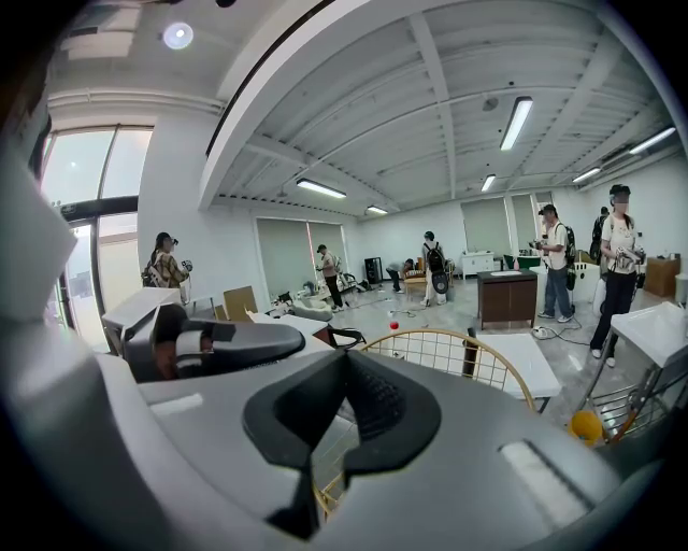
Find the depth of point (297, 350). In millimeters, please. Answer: 124 mm
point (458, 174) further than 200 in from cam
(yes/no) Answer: no
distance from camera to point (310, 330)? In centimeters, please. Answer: 117.8 cm
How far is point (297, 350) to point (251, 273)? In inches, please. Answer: 151.5 in
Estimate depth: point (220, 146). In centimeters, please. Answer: 125.2 cm
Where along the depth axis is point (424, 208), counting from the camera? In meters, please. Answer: 4.573 m
